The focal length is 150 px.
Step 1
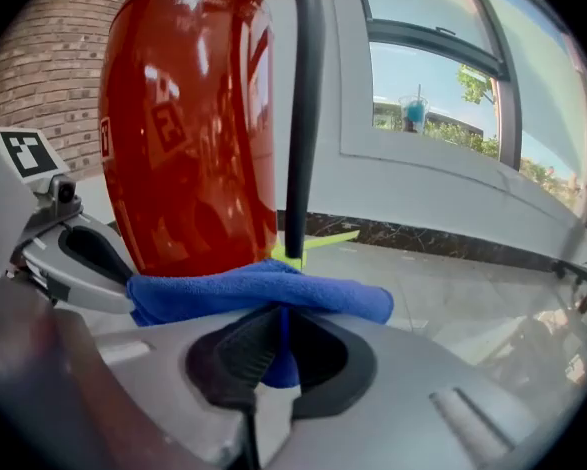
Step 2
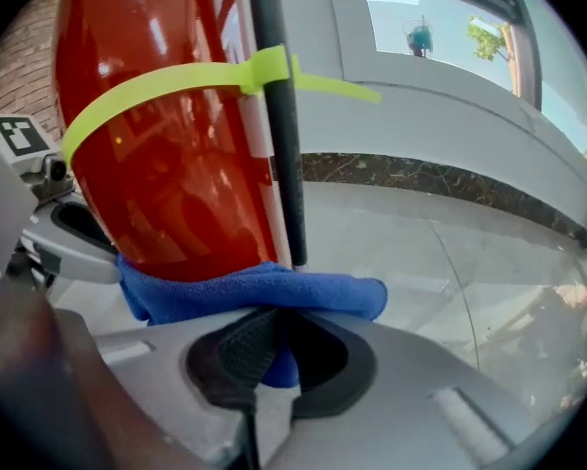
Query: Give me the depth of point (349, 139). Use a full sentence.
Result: From where the picture was taken, point (349, 139) is about 14.9 inches away.
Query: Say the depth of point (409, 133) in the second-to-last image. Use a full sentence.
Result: Point (409, 133) in the second-to-last image is at a depth of 12.9 inches.
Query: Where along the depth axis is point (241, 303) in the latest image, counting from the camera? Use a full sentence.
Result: Point (241, 303) in the latest image sits 3.7 inches from the camera.
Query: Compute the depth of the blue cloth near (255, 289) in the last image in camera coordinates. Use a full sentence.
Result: From where the picture was taken, the blue cloth near (255, 289) in the last image is about 3.8 inches away.
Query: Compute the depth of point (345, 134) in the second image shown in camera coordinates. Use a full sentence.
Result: Point (345, 134) in the second image shown lies at roughly 14.7 inches from the camera.
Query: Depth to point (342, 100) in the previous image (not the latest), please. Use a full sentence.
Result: The image puts point (342, 100) in the previous image (not the latest) at a depth of 13.6 inches.
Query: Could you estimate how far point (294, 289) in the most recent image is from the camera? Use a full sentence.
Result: The camera is separated from point (294, 289) in the most recent image by 3.8 inches.
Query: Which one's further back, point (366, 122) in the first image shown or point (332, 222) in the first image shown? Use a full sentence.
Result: In terms of distance to the camera, between point (366, 122) in the first image shown and point (332, 222) in the first image shown the larger belongs to point (332, 222) in the first image shown.
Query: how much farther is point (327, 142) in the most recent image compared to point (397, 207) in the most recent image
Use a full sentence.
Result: Point (327, 142) in the most recent image sits deeper in the scene than point (397, 207) in the most recent image, by 3.0 inches.
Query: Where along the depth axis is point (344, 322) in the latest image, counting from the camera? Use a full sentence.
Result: Point (344, 322) in the latest image appears at a camera distance of 3.0 inches.
